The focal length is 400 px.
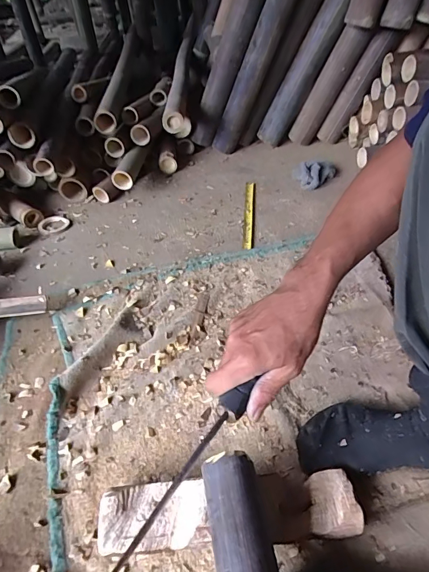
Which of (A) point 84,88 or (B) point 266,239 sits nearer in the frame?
(B) point 266,239

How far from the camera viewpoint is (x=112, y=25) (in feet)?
7.309

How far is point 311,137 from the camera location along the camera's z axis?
1.198m

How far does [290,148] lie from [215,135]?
9.03 inches

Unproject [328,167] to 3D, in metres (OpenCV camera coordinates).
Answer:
(0.304, -0.314, 1.055)

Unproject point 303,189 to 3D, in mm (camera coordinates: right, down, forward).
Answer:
(233, -253, 1040)

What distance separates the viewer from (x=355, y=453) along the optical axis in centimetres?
51.0

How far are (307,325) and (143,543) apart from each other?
32.1cm

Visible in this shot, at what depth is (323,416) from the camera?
57.6 centimetres

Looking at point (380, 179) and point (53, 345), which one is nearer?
point (380, 179)

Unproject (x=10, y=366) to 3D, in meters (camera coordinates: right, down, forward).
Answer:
(-0.353, 0.140, 0.687)

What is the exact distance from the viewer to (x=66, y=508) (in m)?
0.518

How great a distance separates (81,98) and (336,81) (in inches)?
28.71

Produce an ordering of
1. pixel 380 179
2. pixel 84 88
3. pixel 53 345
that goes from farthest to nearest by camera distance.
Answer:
1. pixel 84 88
2. pixel 53 345
3. pixel 380 179

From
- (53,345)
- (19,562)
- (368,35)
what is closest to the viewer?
(19,562)

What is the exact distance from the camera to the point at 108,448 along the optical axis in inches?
22.63

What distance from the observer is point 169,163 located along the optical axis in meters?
1.127

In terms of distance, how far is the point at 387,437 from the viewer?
50.0cm

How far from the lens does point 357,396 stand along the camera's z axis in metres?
0.612

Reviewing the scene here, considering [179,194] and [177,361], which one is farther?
[179,194]

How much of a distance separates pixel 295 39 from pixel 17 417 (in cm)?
109.6

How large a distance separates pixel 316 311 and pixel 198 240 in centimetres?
55.7

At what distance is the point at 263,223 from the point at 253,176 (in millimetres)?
224
